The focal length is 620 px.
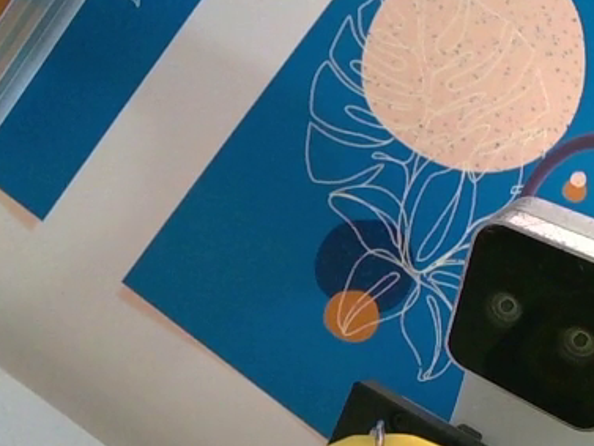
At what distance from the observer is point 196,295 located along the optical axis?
2.346 ft

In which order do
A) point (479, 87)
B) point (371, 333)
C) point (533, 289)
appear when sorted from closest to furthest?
point (533, 289)
point (479, 87)
point (371, 333)

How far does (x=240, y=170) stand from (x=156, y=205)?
10.2 cm

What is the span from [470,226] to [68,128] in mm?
455

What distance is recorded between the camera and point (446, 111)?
656 mm

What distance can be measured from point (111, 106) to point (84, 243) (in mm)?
156

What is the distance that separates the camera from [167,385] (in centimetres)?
73.0

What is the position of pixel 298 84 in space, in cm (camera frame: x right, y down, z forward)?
(0.3, -14.9, 67.6)

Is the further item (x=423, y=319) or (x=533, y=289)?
(x=423, y=319)

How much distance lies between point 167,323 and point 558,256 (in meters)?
0.634

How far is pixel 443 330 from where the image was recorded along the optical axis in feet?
2.228

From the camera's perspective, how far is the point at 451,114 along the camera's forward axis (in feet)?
2.151

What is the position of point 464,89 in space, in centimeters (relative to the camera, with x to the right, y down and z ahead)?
(17.9, -14.4, 65.1)

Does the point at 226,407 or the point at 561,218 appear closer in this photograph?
the point at 561,218

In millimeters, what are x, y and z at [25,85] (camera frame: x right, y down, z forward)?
(-294, -149, 717)

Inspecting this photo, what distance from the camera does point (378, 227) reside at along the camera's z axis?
678 millimetres

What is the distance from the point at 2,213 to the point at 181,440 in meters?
0.328

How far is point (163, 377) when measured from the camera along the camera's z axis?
2.393ft

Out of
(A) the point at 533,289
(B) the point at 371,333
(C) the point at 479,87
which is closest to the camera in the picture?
(A) the point at 533,289

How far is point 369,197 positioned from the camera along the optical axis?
677mm

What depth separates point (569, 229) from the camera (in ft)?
0.445

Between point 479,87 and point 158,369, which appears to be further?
point 158,369

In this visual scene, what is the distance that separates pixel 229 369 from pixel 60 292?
210mm
